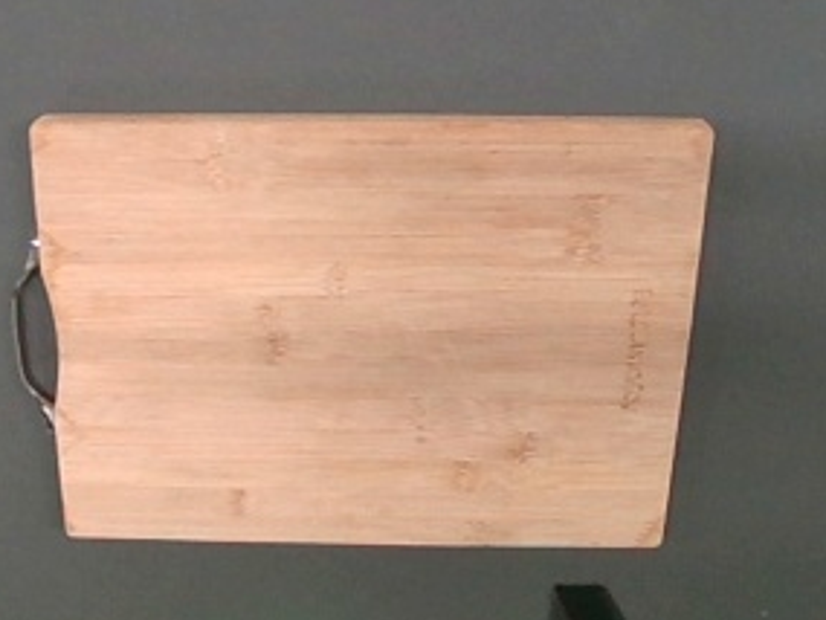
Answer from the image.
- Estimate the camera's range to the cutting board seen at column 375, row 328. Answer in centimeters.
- 57.8 centimeters
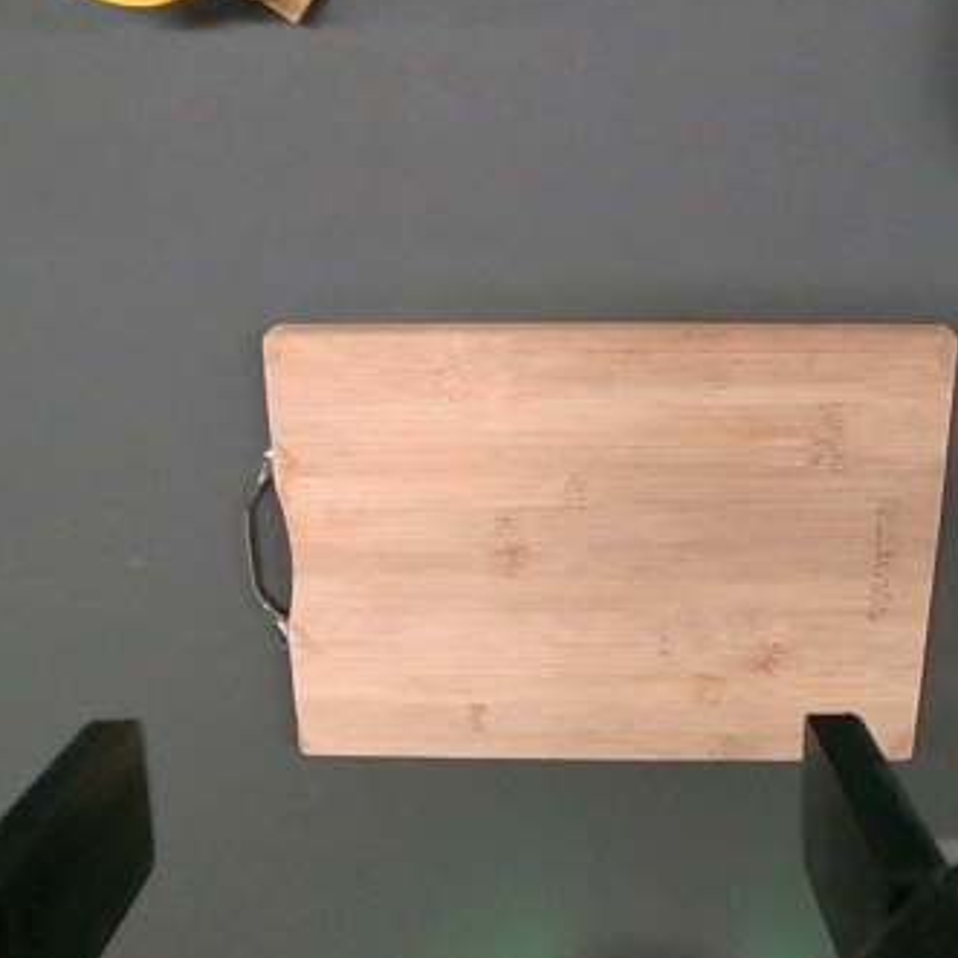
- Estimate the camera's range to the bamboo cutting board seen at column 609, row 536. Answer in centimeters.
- 56.4 centimeters
